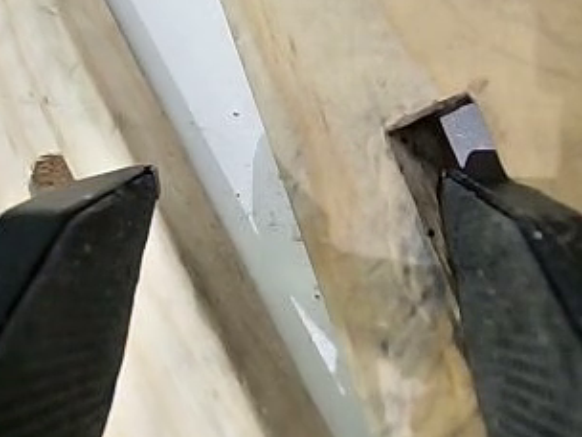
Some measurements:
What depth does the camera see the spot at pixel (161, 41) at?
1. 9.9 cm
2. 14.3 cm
2
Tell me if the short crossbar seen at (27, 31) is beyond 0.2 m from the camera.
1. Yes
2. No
2
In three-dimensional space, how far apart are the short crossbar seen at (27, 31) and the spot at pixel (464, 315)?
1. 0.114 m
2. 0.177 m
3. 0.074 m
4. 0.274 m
1
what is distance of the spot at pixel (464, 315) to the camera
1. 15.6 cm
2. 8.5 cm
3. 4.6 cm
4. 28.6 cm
2
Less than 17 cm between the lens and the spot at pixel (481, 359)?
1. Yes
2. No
1
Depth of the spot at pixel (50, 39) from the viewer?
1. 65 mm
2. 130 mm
2
